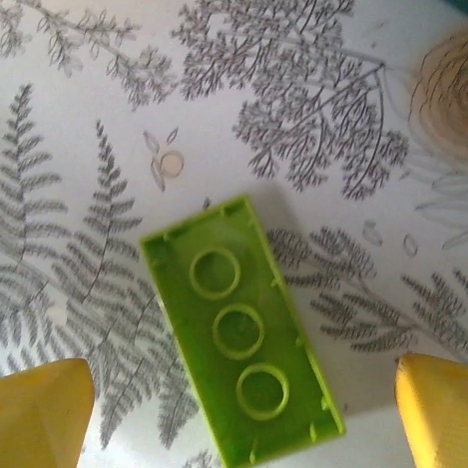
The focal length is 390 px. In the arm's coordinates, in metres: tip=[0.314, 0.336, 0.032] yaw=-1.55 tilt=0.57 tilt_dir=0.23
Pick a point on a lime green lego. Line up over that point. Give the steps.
Lime green lego: at (254, 372)
Where the gripper would land: (246, 371)
Gap right in the picture ≈ 0.002 m
Gap up in the picture ≈ 0.000 m
Picture right, in the arm's axes = (cos(yaw), sin(yaw)) = (cos(-1.55), sin(-1.55)) = (0.021, -1.000)
Picture up, in the arm's axes = (-sin(yaw), cos(yaw)) = (1.000, 0.021)
Move = gap right * picture right + gap up * picture up = 0.002 * (0.021, -1.000) + 0.000 * (1.000, 0.021) = (0.000, -0.002) m
Target = tip + move = (0.314, 0.336) + (0.000, -0.002) = (0.314, 0.334) m
Length of the move = sqrt(0.000^2 + (-0.002)^2) = 0.002 m
Lined up already (within 0.02 m)? 0.002 < 0.02, so yes
